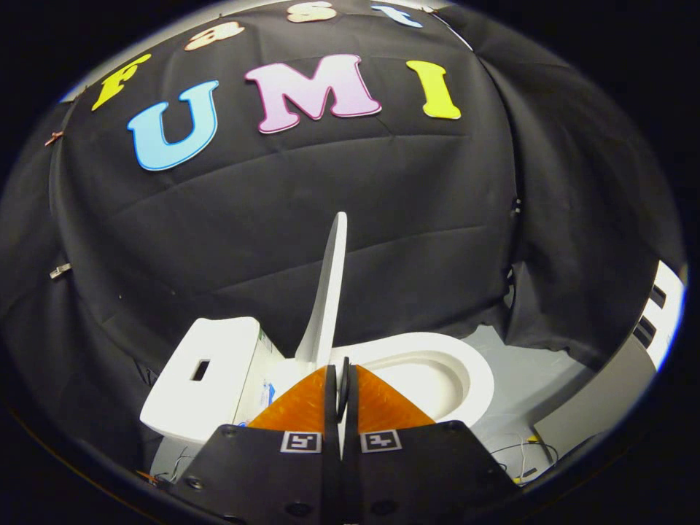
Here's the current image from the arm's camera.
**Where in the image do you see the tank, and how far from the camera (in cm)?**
(208, 375), 33.2 centimetres

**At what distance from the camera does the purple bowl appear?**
Not in frame

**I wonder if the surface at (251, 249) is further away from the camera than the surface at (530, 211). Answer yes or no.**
No

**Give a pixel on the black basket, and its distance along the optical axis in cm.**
Can't see any black basket

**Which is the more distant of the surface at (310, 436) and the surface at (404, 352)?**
The surface at (404, 352)

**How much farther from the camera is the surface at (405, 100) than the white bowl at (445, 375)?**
Approx. 10.1 centimetres

